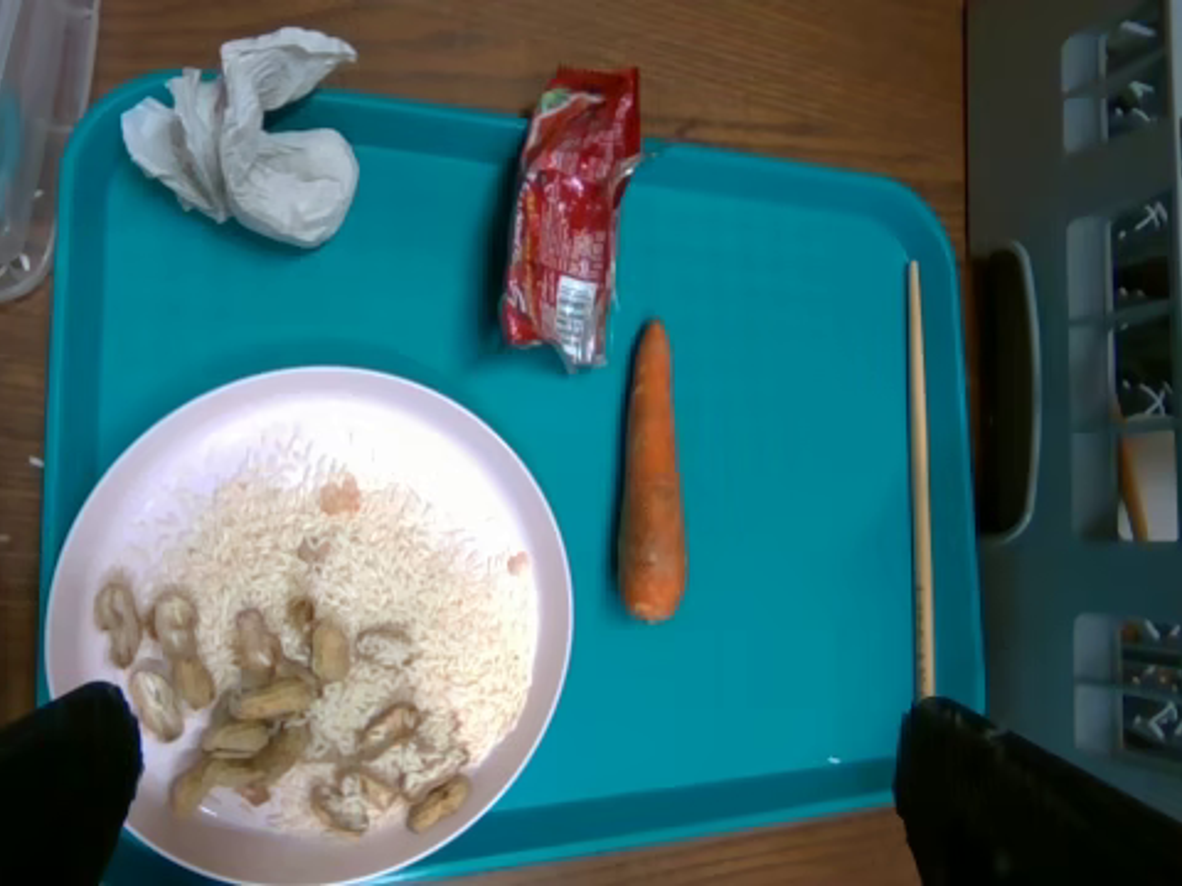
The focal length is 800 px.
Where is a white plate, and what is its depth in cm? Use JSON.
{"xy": [377, 422], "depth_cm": 31.0}
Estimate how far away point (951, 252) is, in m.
0.414
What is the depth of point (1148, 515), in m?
0.347
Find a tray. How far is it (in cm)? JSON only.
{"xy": [732, 705], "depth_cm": 36.3}
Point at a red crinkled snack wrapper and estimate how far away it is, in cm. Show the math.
Position in the image: (584, 139)
Edge pixels: (547, 341), (595, 72)
Size in the image = sqrt((595 - 547)**2 + (341 - 72)**2) = 273 px
Physical size ~ 11.5 cm
Distance = focal length * physical size / size in the image = 800 * 11.5 / 273 = 33.7 cm
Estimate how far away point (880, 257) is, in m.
0.416
